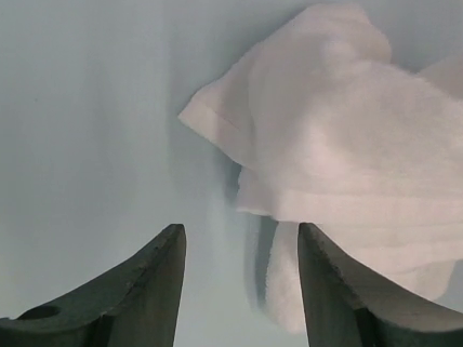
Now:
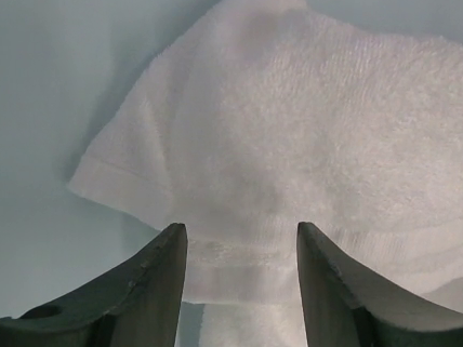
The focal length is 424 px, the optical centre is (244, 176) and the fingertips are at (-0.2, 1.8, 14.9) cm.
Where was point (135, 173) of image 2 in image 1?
[231, 122]
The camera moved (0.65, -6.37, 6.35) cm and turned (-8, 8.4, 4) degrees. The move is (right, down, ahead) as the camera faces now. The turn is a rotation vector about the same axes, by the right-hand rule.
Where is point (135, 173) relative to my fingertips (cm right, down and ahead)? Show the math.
In image 1: (231, 122)
Lens distortion: small
Corrected for the turn = (231, 122) rotated by (8, -8.4, -4) degrees = (161, 62)
Shift in y = 62 - 173 = -111 px
Pixels from centre = 62 - 176 = -114 px
Depth = (focal length * move down - pixels from centre * move ahead) / shift = (424 * (-6.37) - (-114) * 6.35) / (-111) = (-2700.88 - (-723.9)) / (-111) = -1976.98 / (-111) = 17.8 cm
Right of the camera = (x - centre x) * depth / focal length = (135 - 244) * 17.8 / 424 = -4.6 cm
Down from the camera = (y - centre y) * depth / focal length = (173 - 176) * 17.8 / 424 = -0.1 cm
From the fingertips = (right, down, depth) - fingertips = (-4.6, -0.1, 17.8) - (-0.2, 1.8, 14.9) = (-4.4, -1.9, 2.9) cm
Between the fingers? no
